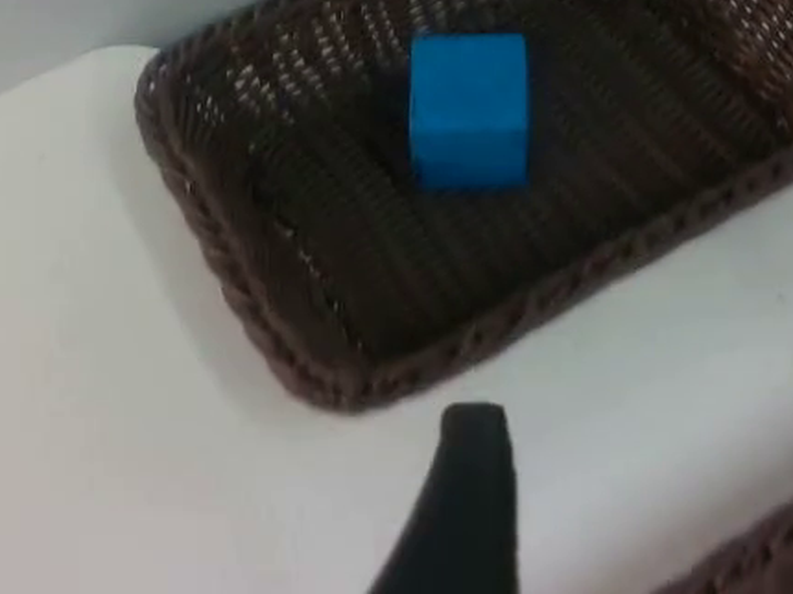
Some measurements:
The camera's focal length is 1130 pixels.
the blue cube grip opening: 49 millimeters.
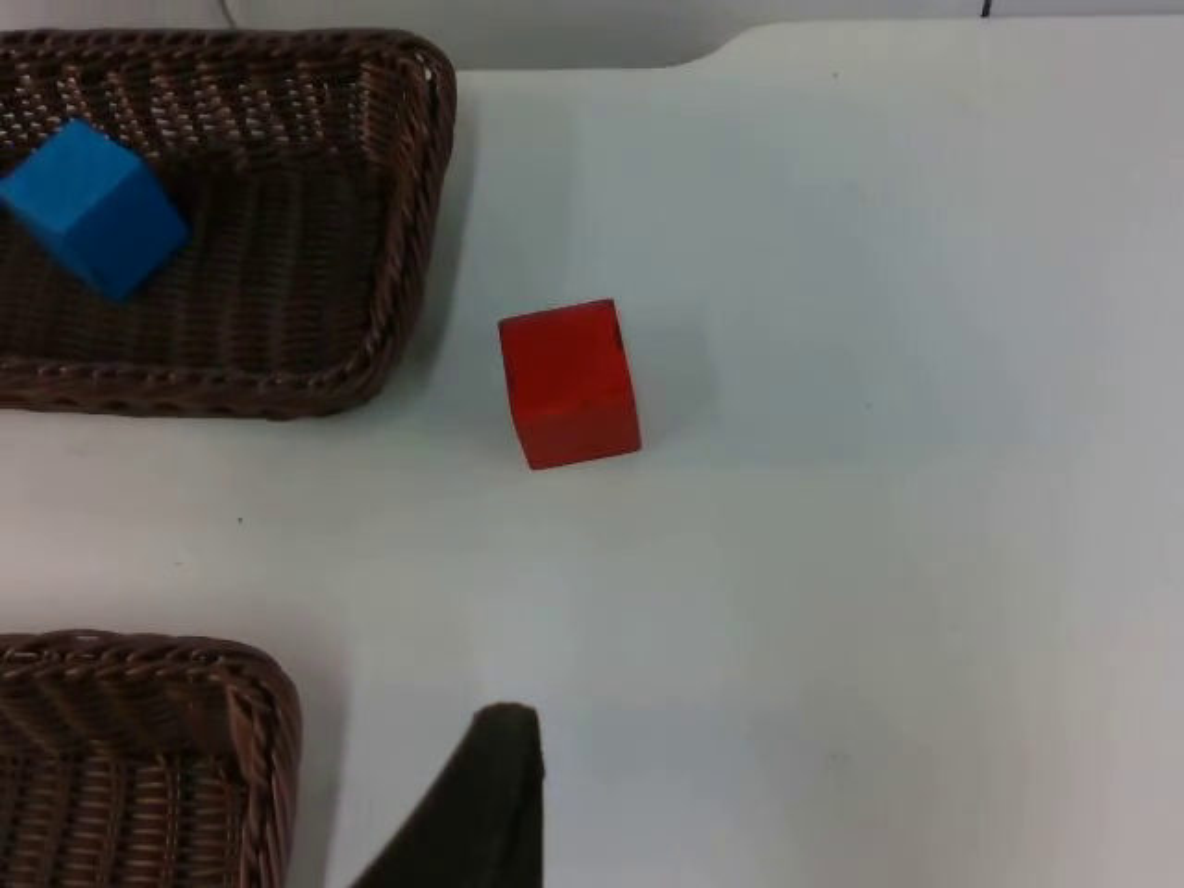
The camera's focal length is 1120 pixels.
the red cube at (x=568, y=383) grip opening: 49 millimeters.
